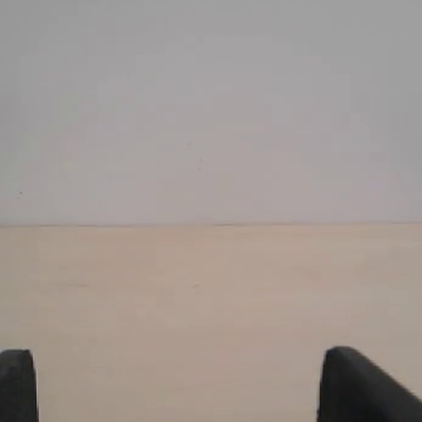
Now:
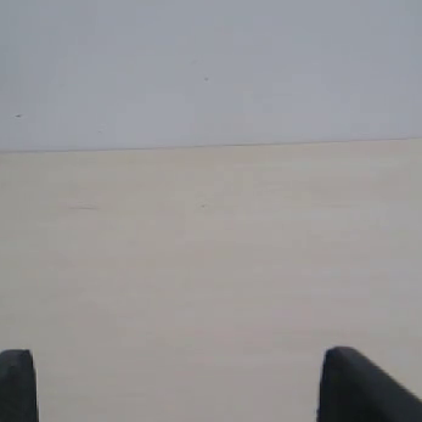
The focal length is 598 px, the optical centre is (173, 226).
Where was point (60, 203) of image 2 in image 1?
[60, 280]
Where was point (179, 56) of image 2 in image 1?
[178, 142]
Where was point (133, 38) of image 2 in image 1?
[135, 125]
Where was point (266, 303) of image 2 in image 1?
[258, 390]
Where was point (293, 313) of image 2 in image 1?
[284, 401]
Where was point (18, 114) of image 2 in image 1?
[23, 192]
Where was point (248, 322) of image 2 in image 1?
[240, 410]
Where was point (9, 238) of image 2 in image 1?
[10, 316]
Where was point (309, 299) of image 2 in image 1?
[299, 387]
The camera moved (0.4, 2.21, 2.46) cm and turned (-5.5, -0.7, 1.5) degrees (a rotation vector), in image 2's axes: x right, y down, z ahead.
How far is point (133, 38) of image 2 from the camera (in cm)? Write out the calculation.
Match in image 1: (135, 125)
Lens distortion: small
With the camera's turn undone = (135, 125) rotated by (5.5, 0.7, -1.5) degrees = (138, 66)
Disparity in y = 66 - 38 = 28 px
Pixels from centre = 66 - 226 = -160 px
Depth = (focal length * move down - pixels from centre * move ahead) / disparity = (598 * 2.21 - (-160) * 2.46) / 28 = (1321.58 - (-393.6)) / 28 = 1715.18 / 28 = 61.3 cm
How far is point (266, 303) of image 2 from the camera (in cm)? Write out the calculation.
Match in image 1: (258, 390)
Lens distortion: small
With the camera's turn undone = (258, 390) rotated by (5.5, 0.7, -1.5) degrees = (267, 328)
Disparity in y = 328 - 303 = 25 px
Pixels from centre = 328 - 226 = 102 px
Depth = (focal length * move down - pixels from centre * move ahead) / disparity = (598 * 2.21 - 102 * 2.46) / 25 = (1321.58 - 250.92) / 25 = 1070.66 / 25 = 42.8 cm
